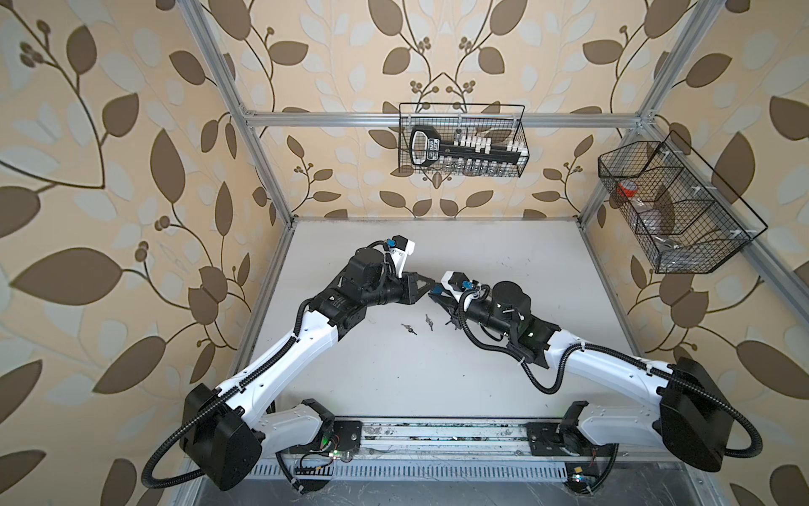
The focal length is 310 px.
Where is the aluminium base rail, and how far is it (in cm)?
(488, 449), 74.2 cm
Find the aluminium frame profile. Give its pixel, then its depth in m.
(248, 122), 0.939 m
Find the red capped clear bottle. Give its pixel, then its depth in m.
(628, 189), 0.894 m
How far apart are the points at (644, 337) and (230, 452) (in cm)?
107.6
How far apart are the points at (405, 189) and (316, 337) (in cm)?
76.3
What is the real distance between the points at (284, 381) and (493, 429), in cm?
55.4
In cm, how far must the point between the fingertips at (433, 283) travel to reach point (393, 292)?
12.7
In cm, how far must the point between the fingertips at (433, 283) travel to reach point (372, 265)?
20.6
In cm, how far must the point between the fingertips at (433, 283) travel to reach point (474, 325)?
29.9
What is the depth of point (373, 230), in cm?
120.8
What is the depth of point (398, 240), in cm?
67.4
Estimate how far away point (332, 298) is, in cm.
55.8
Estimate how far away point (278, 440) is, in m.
0.525
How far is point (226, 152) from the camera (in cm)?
90.8
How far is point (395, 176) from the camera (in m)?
1.119
